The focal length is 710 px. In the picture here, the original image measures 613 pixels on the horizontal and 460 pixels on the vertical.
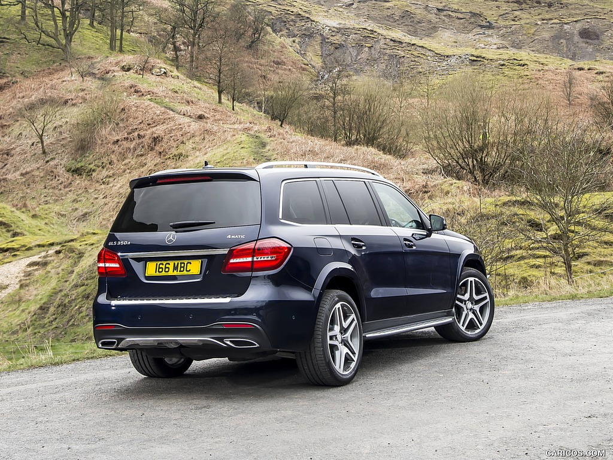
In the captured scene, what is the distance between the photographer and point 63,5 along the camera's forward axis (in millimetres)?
53812

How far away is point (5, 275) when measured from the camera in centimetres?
2438

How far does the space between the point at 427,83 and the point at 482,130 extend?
3717 cm

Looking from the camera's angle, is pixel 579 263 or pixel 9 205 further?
pixel 9 205

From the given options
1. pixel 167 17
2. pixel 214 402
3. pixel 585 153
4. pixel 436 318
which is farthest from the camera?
pixel 167 17

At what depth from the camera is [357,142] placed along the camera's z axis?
39531 mm

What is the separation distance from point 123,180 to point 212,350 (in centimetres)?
2994

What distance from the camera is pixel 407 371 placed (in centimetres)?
670

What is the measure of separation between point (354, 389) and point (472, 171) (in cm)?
2449

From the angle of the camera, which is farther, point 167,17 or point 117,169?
point 167,17

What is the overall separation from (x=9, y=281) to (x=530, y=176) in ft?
56.4

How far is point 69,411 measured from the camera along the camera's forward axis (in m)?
5.71

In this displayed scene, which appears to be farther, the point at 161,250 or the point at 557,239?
the point at 557,239

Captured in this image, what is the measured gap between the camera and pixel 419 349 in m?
7.98

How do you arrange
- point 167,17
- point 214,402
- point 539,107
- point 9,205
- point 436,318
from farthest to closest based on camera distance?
point 167,17 > point 9,205 > point 539,107 > point 436,318 > point 214,402

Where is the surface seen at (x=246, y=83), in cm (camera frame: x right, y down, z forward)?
(-459, -1127, 5481)

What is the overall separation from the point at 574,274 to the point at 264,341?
17578 millimetres

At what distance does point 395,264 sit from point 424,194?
20987 millimetres

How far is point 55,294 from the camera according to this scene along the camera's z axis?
22.6 metres

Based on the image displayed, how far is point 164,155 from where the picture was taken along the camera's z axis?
3519 centimetres

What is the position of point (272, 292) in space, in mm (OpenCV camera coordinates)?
(-269, 497, 5656)

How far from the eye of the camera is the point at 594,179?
23609 millimetres

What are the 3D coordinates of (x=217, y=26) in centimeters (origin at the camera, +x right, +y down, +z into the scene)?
(-915, -2078, 7275)
